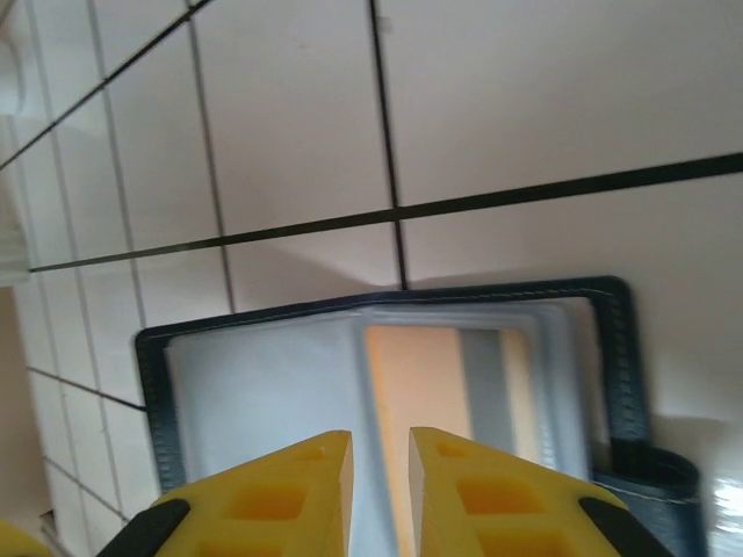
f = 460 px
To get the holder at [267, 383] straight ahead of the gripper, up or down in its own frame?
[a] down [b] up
[a] down
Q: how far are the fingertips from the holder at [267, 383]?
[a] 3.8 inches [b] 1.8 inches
[a] 3.8 inches
